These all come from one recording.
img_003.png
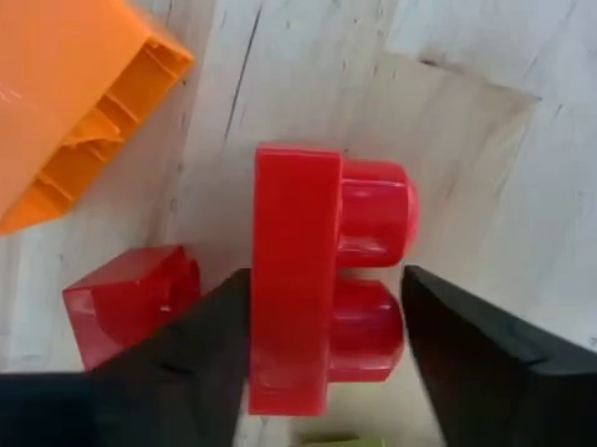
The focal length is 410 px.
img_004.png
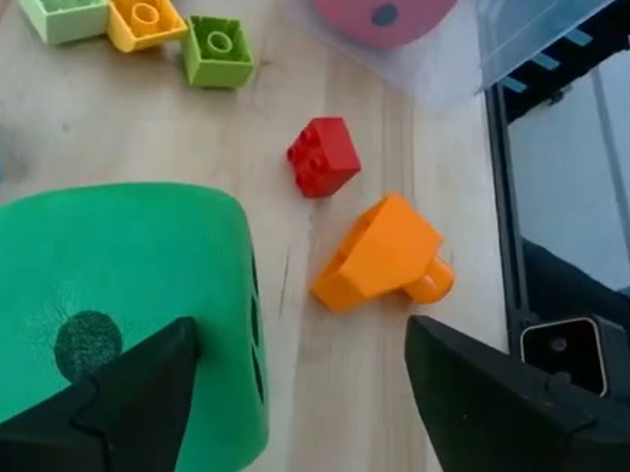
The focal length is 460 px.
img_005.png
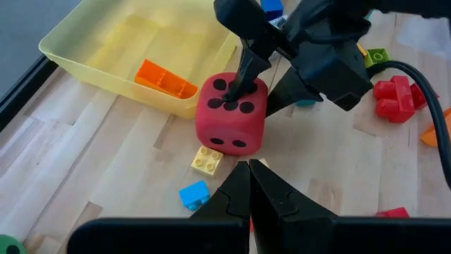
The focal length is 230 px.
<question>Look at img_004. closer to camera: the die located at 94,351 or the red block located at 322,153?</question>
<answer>The die is closest.</answer>
